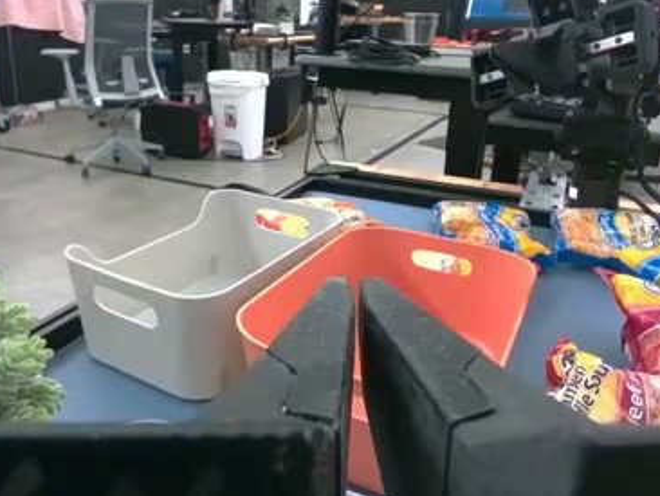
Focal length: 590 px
<question>distance from fingertips to the orange tray at <467, 282>? In m, please. Number only.</question>
<answer>0.360</answer>
